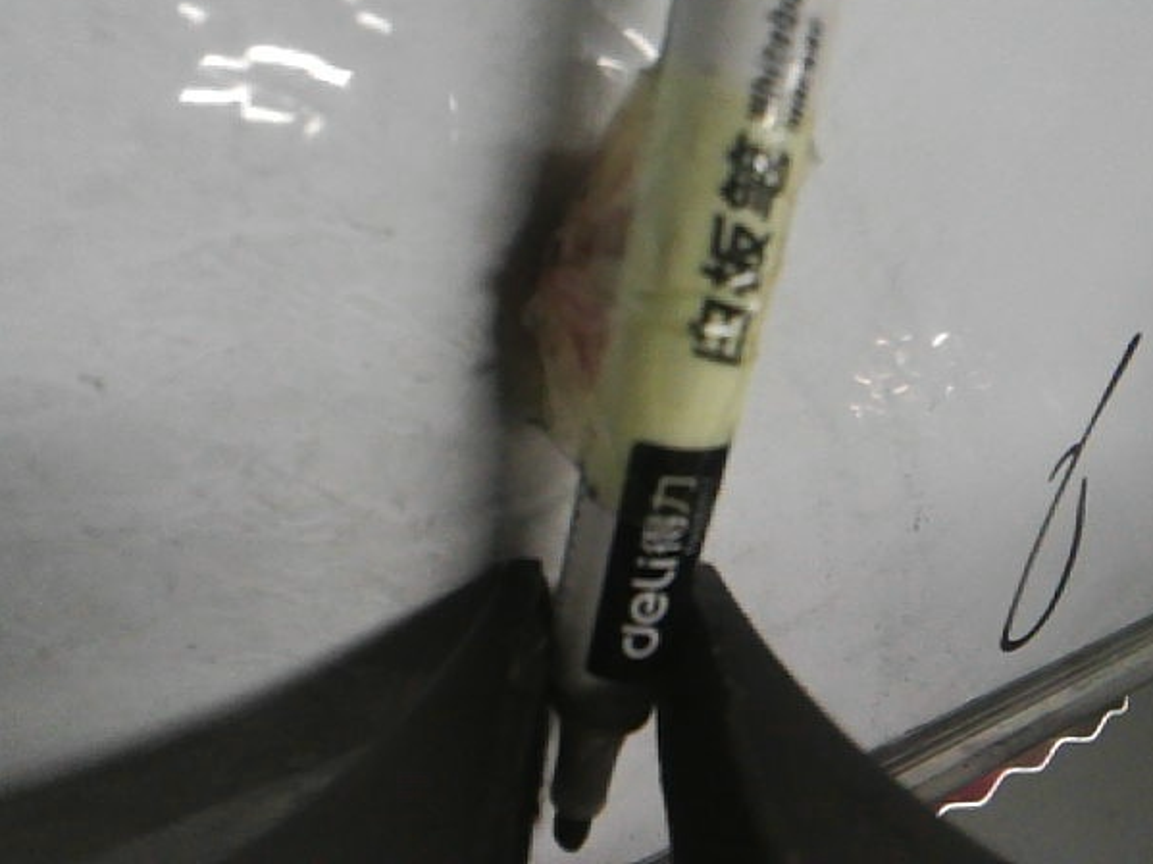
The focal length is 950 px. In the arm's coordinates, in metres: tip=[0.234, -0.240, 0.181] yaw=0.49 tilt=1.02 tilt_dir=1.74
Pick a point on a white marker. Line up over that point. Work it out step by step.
White marker: at (718, 326)
Spot straight below the gripper: (610, 633)
Gap right in the image ≈ -0.014 m (measured parallel to the ground, though from here the point appears right of the landing spot)
Gap up in the image ≈ 0.013 m
Image right, in the arm's axes = (cos(yaw), sin(yaw)) = (cos(0.49), sin(0.49)) = (0.882, 0.471)
Image up, in the arm's axes = (-sin(yaw), cos(yaw)) = (-0.471, 0.882)
Move = gap right × image right + gap up × image up = -0.014 × (0.882, 0.471) + 0.013 × (-0.471, 0.882) = (-0.018, 0.005) m
Target = tip + move = (0.234, -0.240) + (-0.018, 0.005) = (0.216, -0.235) m
Distance to move = √((-0.018)² + 0.005²) = 0.019 m
Already lined up (within 0.02 m)? 0.019 < 0.02, so yes
